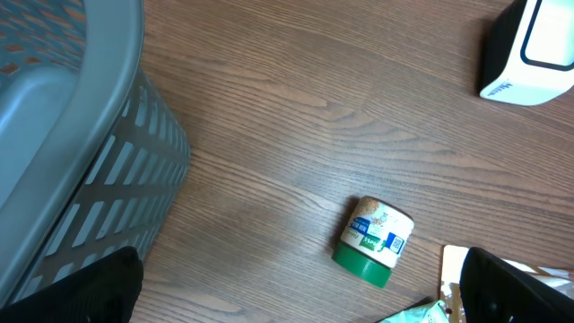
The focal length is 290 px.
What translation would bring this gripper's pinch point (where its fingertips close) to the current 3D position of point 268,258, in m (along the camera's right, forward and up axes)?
(-0.023, 0.267, -0.086)

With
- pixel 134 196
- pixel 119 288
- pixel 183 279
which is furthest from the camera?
pixel 183 279

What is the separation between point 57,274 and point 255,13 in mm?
372

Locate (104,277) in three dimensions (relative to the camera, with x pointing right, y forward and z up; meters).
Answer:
(-0.047, 0.073, -0.029)

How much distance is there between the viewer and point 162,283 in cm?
35.3

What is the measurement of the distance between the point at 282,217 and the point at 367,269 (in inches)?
4.65

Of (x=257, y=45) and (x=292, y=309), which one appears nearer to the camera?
(x=292, y=309)

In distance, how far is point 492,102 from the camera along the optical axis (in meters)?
0.402

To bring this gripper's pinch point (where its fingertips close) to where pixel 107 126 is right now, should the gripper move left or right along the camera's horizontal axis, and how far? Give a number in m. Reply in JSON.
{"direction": "left", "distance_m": 0.061}

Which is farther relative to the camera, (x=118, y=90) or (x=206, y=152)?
(x=206, y=152)

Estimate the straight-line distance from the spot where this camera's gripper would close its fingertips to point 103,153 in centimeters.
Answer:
10.7

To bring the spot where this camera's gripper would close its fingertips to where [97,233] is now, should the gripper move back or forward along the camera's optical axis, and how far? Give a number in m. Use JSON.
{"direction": "forward", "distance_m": 0.076}

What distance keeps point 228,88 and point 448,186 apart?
1.050 ft

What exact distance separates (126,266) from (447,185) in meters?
0.397

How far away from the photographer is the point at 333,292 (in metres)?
0.362

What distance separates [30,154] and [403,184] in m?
0.452

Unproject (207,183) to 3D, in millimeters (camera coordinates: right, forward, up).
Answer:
(-102, 369, -27)

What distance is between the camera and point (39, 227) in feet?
0.310

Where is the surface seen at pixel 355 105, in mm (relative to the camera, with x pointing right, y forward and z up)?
(90, 391, 76)

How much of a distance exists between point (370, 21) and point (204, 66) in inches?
9.42

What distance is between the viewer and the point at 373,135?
388mm

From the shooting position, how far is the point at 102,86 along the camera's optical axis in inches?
3.84

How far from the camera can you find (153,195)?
0.820ft

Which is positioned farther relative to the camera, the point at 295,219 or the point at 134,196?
the point at 295,219

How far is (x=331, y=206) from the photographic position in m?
0.374

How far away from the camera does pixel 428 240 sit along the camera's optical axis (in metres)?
0.375

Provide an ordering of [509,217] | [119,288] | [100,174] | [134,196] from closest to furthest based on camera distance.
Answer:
[119,288]
[100,174]
[134,196]
[509,217]
